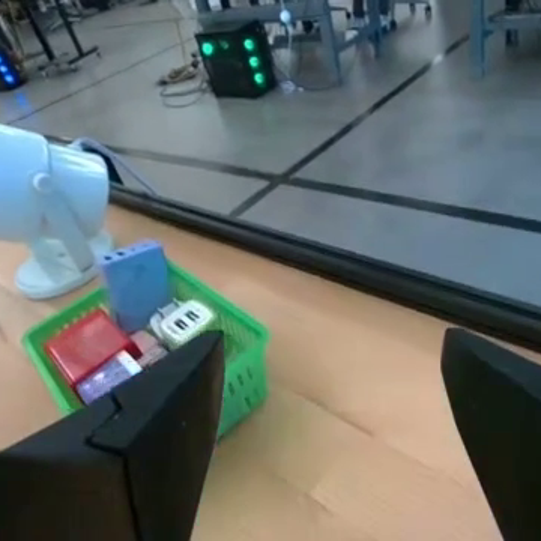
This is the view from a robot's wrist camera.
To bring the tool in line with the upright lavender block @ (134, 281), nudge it left.
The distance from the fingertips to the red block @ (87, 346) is 0.25 m.
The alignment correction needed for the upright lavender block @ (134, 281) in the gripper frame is 0.12 m left and 0.07 m down.
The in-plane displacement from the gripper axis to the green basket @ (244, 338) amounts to 0.04 m left and 0.09 m down.
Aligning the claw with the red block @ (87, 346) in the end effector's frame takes 0.14 m left and 0.10 m down.
